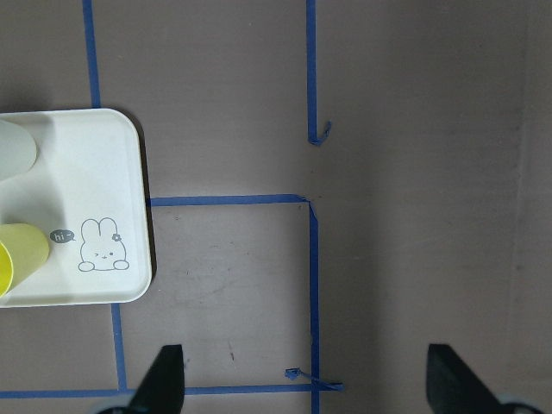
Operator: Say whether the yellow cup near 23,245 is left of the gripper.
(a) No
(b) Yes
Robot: b
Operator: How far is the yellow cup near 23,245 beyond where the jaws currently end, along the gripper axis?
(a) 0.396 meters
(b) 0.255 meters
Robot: b
